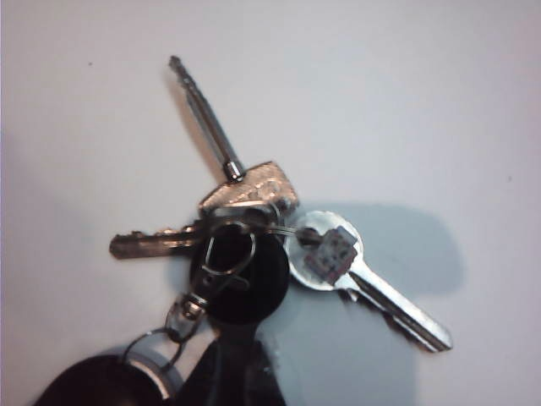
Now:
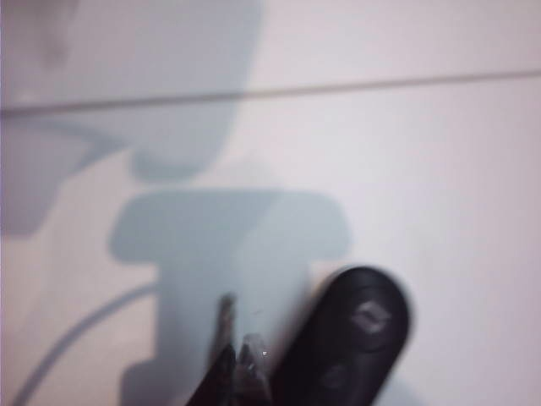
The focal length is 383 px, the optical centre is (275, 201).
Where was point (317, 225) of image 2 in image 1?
out of view
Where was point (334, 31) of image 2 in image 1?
out of view
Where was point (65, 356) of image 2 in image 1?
out of view
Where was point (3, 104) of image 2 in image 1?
out of view
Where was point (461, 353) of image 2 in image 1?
[320, 28]
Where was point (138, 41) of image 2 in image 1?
out of view
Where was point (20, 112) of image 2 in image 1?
out of view
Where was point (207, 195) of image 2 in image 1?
out of view
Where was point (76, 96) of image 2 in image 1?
out of view
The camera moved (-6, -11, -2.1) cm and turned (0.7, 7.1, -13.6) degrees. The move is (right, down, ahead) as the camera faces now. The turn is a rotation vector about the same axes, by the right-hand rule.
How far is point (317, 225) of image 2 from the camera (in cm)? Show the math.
Match in image 1: out of view, so can't triangulate
Depth ≈ 14.8 cm
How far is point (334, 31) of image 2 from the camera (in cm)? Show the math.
Match in image 1: out of view, so can't triangulate
Depth ≈ 16.5 cm
